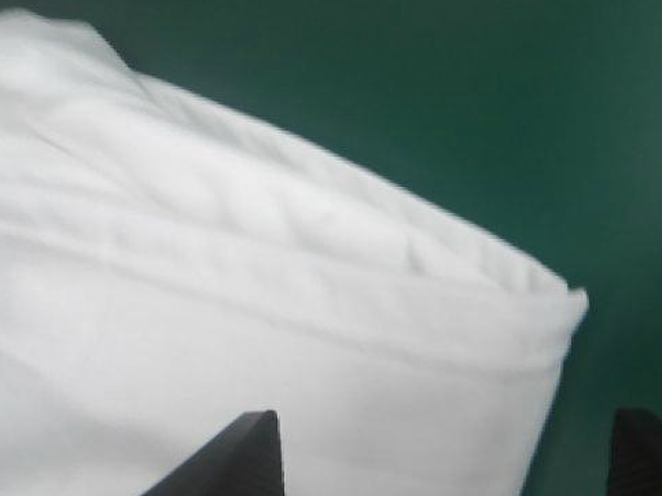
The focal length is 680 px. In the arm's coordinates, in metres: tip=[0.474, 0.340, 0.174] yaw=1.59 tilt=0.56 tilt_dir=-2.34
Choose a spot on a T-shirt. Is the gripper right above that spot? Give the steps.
T-shirt: pixel (257, 368)
Going straight down, the gripper lands at: (551, 398)
Offset right in the image ≈ -0.102 m
Offset up in the image ≈ 0.003 m
Image right, in the arm's axes = (cos(yaw), sin(yaw)) = (cos(1.59), sin(1.59)) = (-0.019, 1.000)
Image up, in the arm's axes = (-sin(yaw), cos(yaw)) = (-1.000, -0.019)
Move = offset right · image right + offset up · image up = -0.102 · (-0.019, 1.000) + 0.003 · (-1.000, -0.019) = (-0.001, -0.102) m
Target = tip + move = (0.474, 0.340) + (-0.001, -0.102) = (0.473, 0.238) m
Length of the move = √((-0.001)² + (-0.102)²) = 0.102 m
Lined up (within 0.02 m)? 0.102 ≥ 0.02, so no
